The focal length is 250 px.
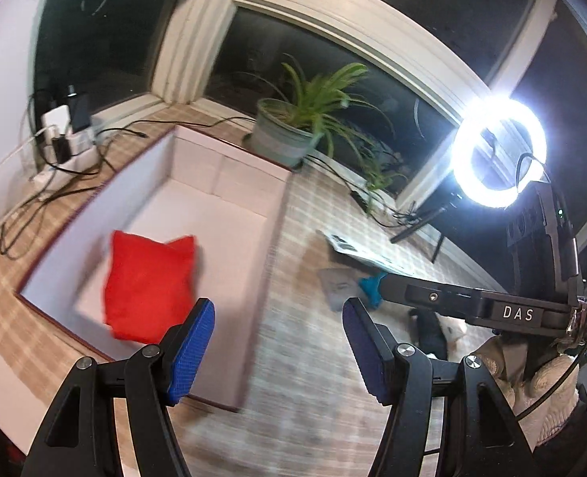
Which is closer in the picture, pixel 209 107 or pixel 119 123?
pixel 119 123

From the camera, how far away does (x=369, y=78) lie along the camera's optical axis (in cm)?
47.2

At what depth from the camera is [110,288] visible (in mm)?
183

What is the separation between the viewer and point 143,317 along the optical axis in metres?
0.183

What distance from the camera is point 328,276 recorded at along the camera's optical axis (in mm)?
378

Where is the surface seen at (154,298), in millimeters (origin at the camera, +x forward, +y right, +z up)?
(197, -128, -56)

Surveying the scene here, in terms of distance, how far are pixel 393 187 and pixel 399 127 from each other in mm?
178

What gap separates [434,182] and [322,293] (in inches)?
17.79

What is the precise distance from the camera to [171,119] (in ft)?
1.558

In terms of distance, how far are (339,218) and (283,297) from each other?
0.816 feet

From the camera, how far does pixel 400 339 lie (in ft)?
1.202

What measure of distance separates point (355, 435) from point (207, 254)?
1.003 ft

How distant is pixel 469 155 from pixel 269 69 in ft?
1.642

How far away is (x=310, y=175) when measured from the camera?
1.877 feet

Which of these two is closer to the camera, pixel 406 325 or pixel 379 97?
pixel 406 325

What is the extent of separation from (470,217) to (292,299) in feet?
2.231

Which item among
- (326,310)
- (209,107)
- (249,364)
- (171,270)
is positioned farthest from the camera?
(209,107)

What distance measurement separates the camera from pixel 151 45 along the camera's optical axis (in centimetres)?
35.6

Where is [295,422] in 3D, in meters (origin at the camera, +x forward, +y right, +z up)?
(0.215, 0.005, -0.202)

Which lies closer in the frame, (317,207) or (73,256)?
(73,256)

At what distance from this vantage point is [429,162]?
567 millimetres

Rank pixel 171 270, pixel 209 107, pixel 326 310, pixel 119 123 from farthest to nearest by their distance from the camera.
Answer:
pixel 209 107 > pixel 119 123 > pixel 326 310 > pixel 171 270

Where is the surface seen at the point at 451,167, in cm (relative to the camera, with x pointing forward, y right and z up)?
(51.9, 40.7, 18.0)
